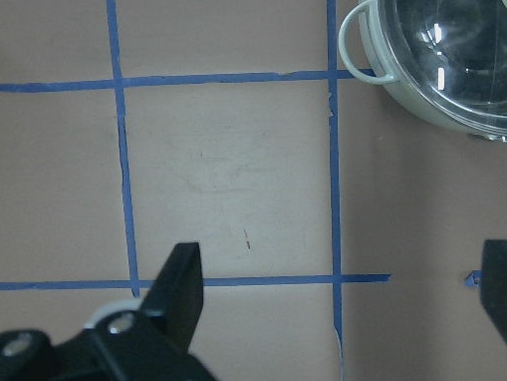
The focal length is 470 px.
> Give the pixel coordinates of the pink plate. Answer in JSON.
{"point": null}
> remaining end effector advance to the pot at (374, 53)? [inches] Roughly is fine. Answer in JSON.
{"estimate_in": 11}
